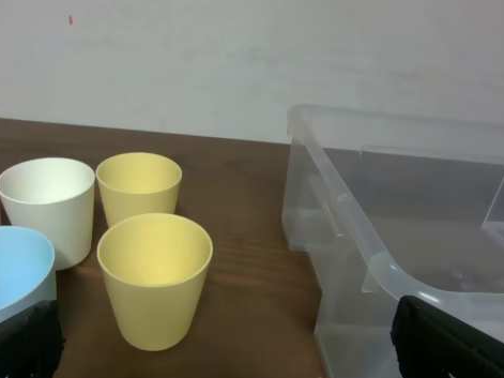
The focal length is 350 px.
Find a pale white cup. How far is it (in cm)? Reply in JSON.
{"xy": [45, 186], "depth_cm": 32.5}
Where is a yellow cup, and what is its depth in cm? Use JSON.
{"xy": [155, 250], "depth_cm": 27.3}
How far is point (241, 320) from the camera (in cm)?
29.4
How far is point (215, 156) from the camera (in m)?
0.548
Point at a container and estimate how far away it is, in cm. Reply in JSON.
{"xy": [422, 209], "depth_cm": 44.6}
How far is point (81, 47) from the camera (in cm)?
52.7
